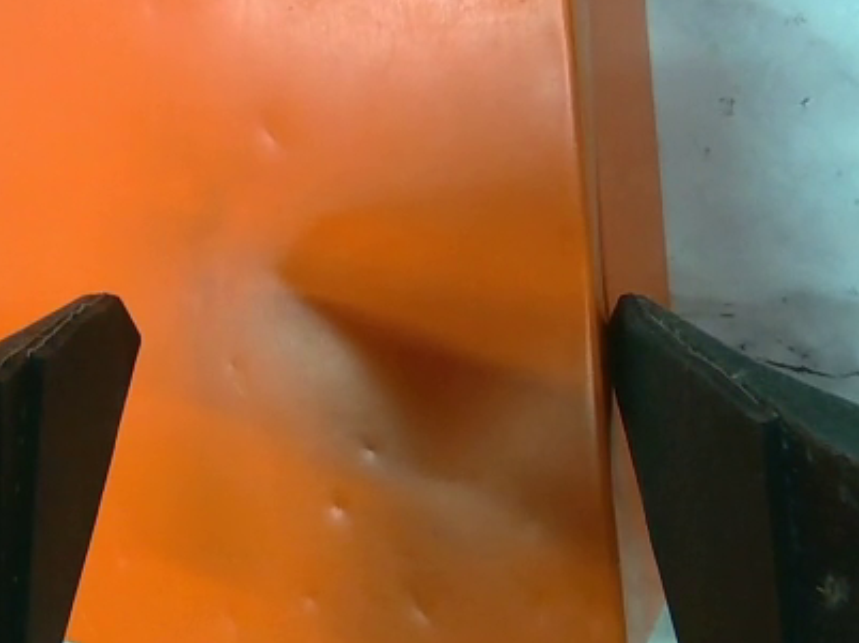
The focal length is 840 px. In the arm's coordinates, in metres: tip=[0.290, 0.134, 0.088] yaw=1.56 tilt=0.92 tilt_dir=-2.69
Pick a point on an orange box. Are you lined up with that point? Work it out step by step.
Orange box: pixel (244, 30)
Going straight down, the gripper lands at: (367, 315)
Offset right in the picture ≈ -0.025 m
Offset up in the picture ≈ 0.052 m
Picture right, in the arm's axes = (cos(yaw), sin(yaw)) = (cos(1.56), sin(1.56)) = (0.011, 1.000)
Picture up, in the arm's axes = (-sin(yaw), cos(yaw)) = (-1.000, 0.011)
Move = offset right × picture right + offset up × picture up = -0.025 × (0.011, 1.000) + 0.052 × (-1.000, 0.011) = (-0.052, -0.024) m
Goal = tip + move = (0.290, 0.134) + (-0.052, -0.024) = (0.238, 0.110) m
Distance to move = √((-0.052)² + (-0.024)²) = 0.057 m
Lined up (within 0.02 m)? 0.057 ≥ 0.02, so no
